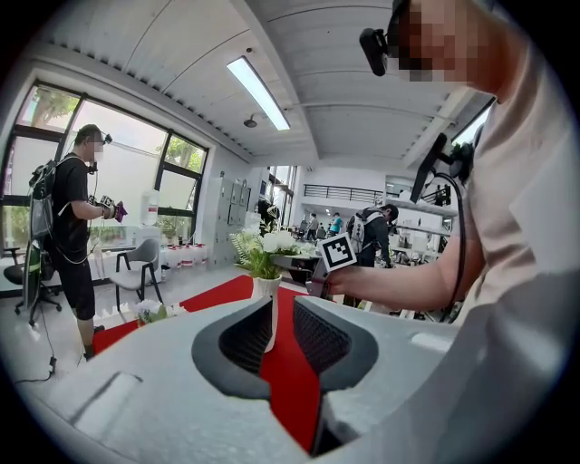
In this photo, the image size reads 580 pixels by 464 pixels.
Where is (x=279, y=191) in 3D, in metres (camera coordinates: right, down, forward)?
(-0.223, -1.201, 4.338)

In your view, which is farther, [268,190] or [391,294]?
[268,190]

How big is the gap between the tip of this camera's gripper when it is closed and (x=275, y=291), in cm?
24.5

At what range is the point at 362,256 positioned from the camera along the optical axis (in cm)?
145.9

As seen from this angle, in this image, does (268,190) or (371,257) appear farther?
(268,190)

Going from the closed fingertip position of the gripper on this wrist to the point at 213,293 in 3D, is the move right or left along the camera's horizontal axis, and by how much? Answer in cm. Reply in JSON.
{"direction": "left", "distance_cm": 36.1}

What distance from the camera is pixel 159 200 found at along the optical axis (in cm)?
200.9

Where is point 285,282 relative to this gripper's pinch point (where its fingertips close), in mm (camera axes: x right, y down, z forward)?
(-37, 1016, 2524)

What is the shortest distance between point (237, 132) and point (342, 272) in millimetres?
3284

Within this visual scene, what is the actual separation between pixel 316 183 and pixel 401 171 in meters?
2.81

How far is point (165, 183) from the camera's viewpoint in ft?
6.66

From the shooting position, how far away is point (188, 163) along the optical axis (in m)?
2.37

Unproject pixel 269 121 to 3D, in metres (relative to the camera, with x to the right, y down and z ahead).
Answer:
(-0.302, -1.925, 2.097)

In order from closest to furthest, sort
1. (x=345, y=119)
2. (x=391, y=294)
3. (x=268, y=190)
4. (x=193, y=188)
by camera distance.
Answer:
1. (x=391, y=294)
2. (x=345, y=119)
3. (x=193, y=188)
4. (x=268, y=190)

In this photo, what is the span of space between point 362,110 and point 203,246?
3.58 m

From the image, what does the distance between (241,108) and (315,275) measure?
2.65m

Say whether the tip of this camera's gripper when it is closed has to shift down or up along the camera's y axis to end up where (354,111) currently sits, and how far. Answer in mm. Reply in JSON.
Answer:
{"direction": "up", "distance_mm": 1778}

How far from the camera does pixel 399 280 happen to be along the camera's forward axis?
24.5 cm

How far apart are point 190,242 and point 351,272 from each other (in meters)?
3.39

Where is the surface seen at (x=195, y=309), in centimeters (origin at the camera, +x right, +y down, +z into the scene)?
(-35.7, 31.7, 43.5)

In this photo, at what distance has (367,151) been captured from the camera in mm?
2484

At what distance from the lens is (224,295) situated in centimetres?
58.6

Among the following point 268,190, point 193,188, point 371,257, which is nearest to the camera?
point 371,257

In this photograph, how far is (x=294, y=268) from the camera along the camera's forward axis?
0.981ft

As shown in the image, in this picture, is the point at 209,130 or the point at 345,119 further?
the point at 209,130

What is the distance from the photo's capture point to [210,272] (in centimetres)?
245.8

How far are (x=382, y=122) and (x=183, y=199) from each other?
12.979ft
